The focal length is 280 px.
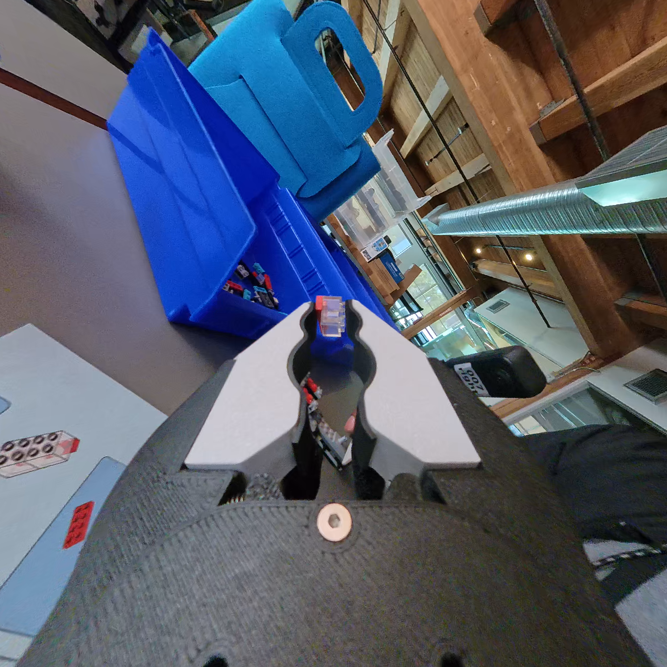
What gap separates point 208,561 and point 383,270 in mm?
1741

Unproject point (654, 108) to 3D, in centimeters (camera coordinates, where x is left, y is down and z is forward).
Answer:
(-256.2, -179.4, 223.2)

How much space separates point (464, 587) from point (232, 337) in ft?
0.848

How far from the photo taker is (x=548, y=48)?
2700mm

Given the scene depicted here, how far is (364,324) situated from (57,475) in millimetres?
135

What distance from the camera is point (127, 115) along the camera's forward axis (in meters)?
0.276

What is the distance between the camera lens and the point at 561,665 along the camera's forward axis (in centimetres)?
3.7

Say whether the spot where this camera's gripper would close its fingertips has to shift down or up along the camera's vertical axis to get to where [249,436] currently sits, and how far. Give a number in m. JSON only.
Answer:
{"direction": "down", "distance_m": 0.042}

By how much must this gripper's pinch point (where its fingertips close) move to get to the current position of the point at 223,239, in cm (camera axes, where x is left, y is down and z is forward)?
(7.3, -4.6, 3.2)

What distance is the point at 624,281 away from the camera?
350.3cm

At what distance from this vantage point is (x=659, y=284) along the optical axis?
2.507m

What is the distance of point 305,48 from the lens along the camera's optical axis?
45.2cm

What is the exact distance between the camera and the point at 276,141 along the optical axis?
493 mm

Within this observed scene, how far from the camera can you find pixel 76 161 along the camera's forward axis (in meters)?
0.228

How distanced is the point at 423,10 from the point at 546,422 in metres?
5.199

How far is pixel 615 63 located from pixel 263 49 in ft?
11.468

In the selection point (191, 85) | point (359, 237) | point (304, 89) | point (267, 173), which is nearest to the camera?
point (191, 85)

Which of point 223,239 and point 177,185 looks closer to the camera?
point 223,239

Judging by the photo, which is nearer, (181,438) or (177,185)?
(181,438)

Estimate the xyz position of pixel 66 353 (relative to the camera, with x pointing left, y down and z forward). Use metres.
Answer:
(0.132, 0.010, 0.139)

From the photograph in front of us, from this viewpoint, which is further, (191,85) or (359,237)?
(359,237)

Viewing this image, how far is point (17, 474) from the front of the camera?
10.2cm

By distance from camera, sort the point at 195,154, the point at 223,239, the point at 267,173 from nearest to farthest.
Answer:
the point at 223,239
the point at 195,154
the point at 267,173

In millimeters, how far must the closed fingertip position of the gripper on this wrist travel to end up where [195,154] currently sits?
169

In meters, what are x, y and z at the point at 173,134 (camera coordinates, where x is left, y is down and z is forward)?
(0.132, -0.164, 0.230)

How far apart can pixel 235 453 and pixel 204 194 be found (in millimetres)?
199

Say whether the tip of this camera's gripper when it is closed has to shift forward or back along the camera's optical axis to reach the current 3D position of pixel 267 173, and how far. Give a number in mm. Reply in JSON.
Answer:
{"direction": "forward", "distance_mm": 282}
